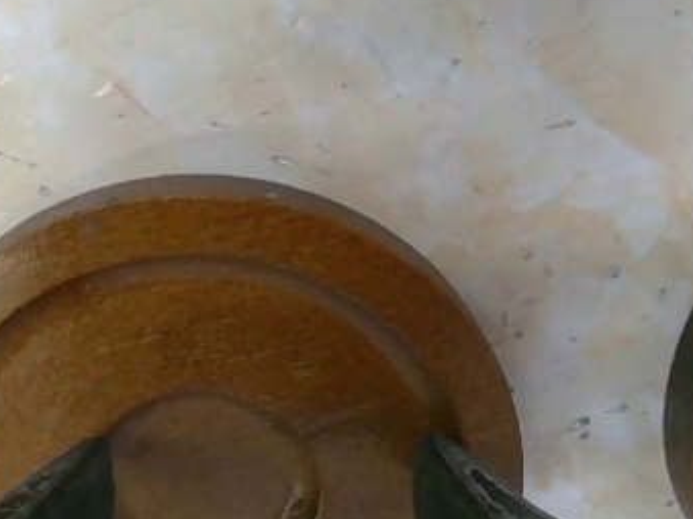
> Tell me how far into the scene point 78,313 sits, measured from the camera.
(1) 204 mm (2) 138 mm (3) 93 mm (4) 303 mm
(2) 138 mm
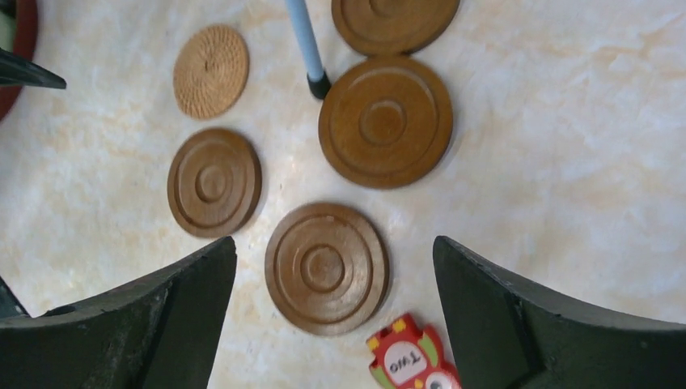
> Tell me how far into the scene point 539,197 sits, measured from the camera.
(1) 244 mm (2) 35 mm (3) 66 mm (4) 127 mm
(1) 244 mm
